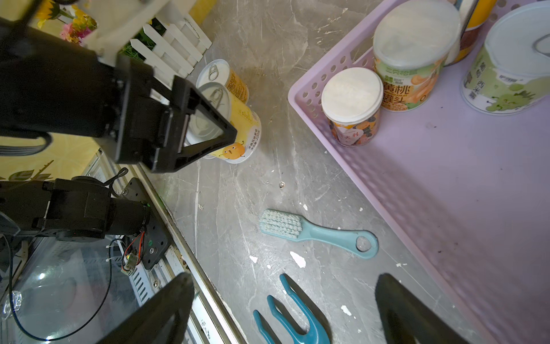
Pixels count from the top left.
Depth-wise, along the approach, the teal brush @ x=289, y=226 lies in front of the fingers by 15.0cm.
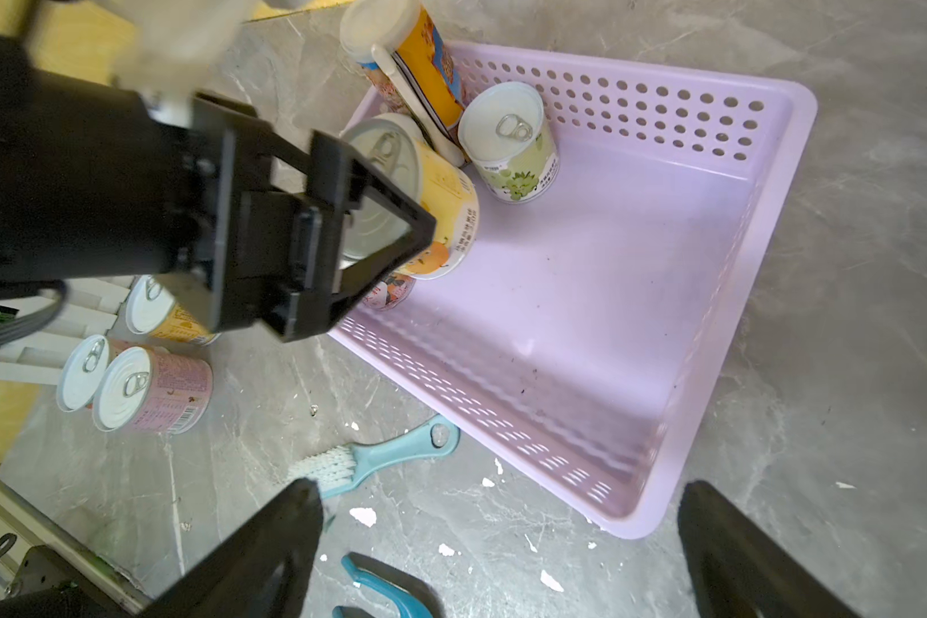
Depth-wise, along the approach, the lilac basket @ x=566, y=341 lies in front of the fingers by 19.0cm.
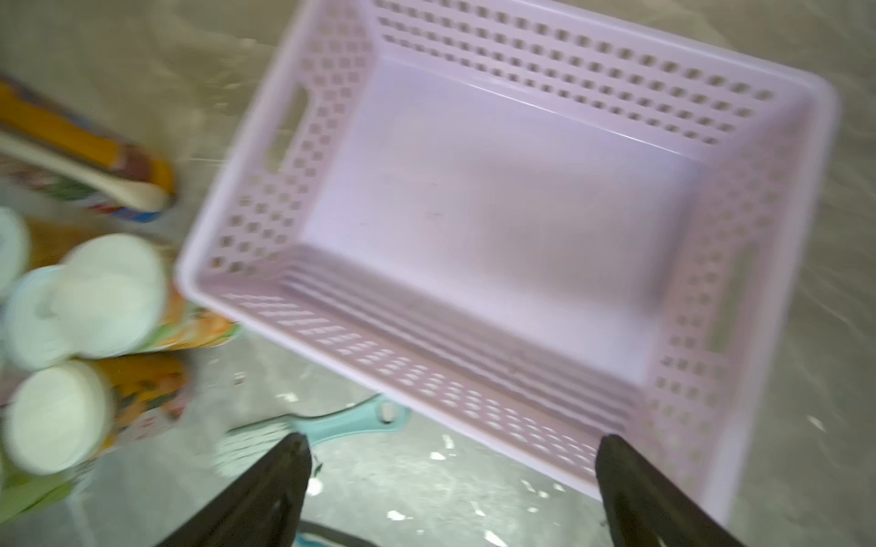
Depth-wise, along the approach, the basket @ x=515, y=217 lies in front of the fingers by 19.4cm.
